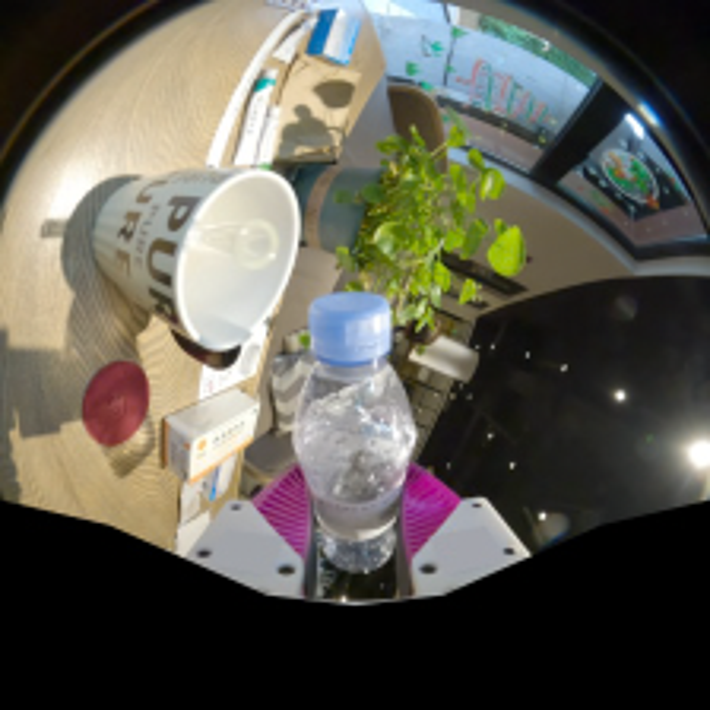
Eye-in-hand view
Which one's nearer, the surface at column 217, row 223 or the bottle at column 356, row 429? the bottle at column 356, row 429
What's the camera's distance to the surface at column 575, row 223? 116.3 centimeters
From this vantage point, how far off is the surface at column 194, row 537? 39.1 centimeters
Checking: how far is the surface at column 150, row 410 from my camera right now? 23.0 centimeters
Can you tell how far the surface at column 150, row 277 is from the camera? 8.4 centimeters
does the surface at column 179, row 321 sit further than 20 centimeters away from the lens nope
